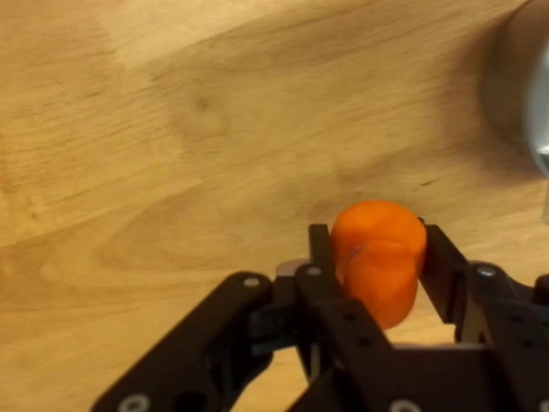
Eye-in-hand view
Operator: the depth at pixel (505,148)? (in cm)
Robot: 23.3
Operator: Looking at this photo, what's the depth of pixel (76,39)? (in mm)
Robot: 238
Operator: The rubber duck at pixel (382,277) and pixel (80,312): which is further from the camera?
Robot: pixel (80,312)
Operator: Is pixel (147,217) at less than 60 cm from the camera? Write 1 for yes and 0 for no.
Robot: 1
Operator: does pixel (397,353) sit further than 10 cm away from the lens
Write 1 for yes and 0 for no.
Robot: 0
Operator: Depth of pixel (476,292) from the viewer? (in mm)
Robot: 111
